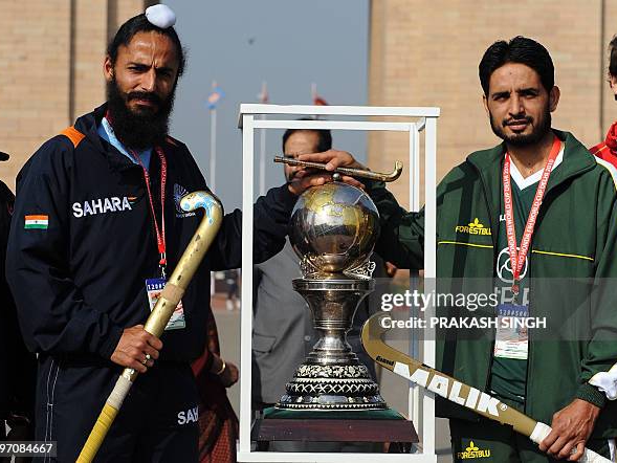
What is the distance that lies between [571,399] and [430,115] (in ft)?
3.32

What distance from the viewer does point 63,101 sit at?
59.3 feet

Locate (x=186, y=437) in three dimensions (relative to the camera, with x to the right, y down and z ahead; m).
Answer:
(-0.39, 0.66, 4.17)

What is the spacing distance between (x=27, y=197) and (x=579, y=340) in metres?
1.81

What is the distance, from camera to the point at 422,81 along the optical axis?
1801 cm

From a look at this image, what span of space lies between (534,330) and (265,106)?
112 centimetres

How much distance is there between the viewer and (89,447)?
385 cm

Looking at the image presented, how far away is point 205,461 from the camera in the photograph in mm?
5669

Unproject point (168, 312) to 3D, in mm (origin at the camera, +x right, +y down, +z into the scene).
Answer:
(-430, 249, 3954)

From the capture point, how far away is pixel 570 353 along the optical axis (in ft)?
13.6

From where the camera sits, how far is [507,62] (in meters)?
4.28

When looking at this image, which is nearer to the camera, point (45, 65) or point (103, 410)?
point (103, 410)

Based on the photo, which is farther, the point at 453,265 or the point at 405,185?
the point at 405,185

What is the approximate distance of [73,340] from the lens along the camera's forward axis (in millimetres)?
3941

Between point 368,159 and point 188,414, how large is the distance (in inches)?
712

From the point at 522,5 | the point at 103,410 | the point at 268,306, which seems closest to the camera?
the point at 103,410

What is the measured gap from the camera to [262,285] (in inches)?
229

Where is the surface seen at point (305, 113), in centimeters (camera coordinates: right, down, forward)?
(-1, -37, 410)

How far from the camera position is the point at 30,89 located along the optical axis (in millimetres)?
18008

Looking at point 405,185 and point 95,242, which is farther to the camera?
point 405,185

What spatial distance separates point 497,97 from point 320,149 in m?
1.58

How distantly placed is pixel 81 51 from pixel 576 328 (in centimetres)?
1513

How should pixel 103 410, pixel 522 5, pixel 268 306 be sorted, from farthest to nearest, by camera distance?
pixel 522 5 > pixel 268 306 > pixel 103 410
